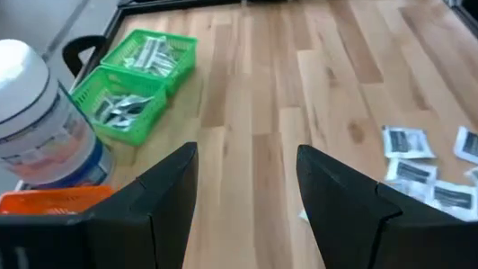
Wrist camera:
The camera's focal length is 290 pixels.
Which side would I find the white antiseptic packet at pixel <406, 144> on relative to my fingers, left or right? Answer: right
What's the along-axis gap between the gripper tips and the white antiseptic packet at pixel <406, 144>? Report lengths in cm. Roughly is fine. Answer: 26
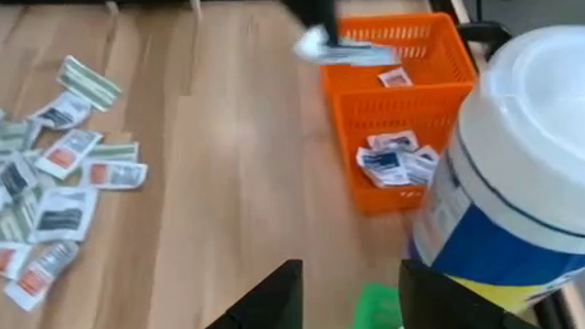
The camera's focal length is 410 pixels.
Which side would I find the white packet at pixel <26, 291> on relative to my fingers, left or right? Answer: left
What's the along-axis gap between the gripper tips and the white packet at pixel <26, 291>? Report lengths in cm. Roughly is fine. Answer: 20
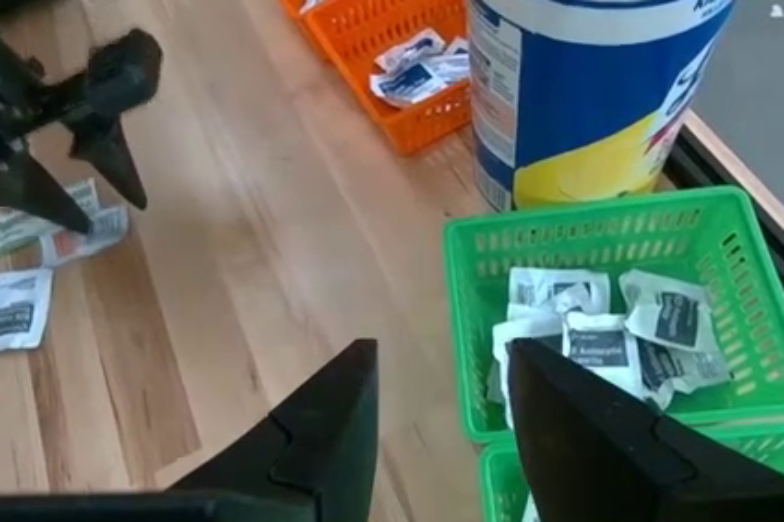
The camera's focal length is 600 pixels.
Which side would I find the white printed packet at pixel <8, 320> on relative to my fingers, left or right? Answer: left
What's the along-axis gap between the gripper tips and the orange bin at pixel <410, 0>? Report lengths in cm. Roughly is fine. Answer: 36
